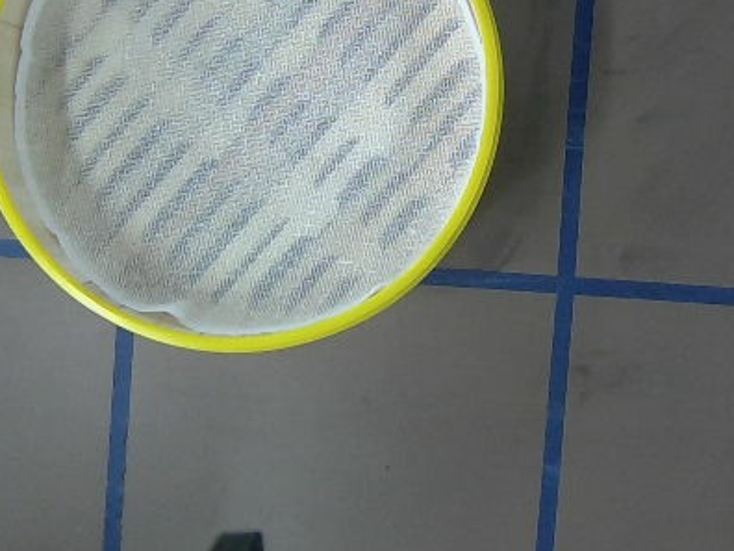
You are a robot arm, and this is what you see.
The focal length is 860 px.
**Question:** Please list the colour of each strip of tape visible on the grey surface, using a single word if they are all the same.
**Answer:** Blue

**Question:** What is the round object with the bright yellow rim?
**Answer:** It appears to be a round container or basket lined with white cloth.

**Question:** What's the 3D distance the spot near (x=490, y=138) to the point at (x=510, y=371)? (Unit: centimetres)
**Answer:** 15.9

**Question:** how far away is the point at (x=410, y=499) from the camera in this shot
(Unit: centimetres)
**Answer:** 49.0

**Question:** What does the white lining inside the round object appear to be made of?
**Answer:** It appears to be made of thin woven fabric or mesh.

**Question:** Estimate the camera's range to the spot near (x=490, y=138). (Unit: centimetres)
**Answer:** 36.9

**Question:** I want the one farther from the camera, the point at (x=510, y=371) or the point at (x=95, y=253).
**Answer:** point at (x=510, y=371)

